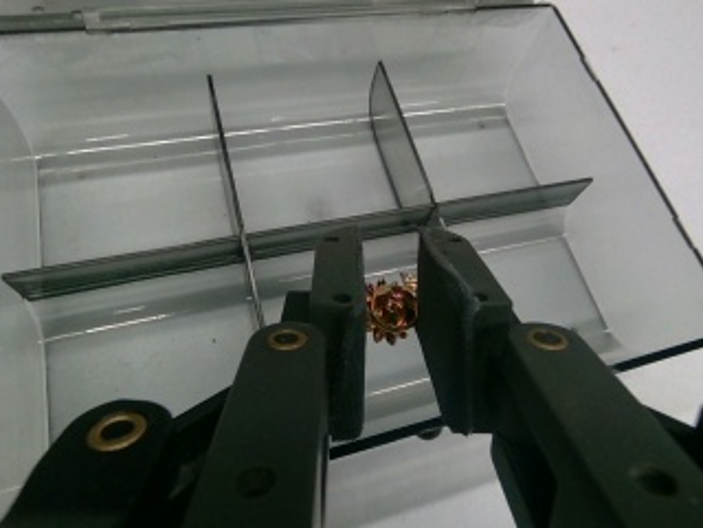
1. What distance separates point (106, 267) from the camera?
0.129 m.
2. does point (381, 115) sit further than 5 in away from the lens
Yes.
